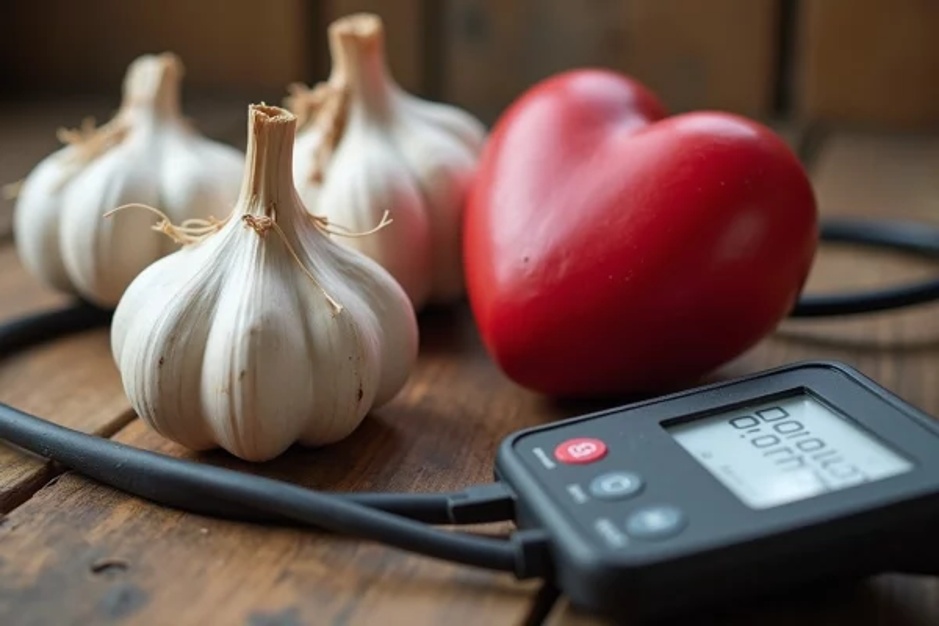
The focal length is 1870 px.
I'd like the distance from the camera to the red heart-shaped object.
The depth is 0.365 m.
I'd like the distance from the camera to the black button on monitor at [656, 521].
The depth is 0.300 m.
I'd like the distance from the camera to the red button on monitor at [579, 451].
The depth is 0.325 m.
